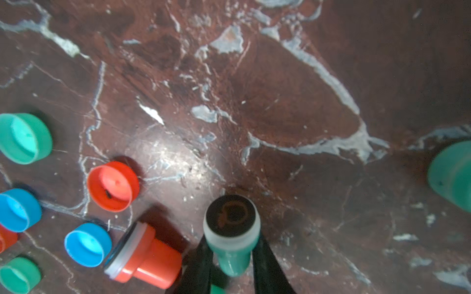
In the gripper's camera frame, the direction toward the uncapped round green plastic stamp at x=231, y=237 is up.
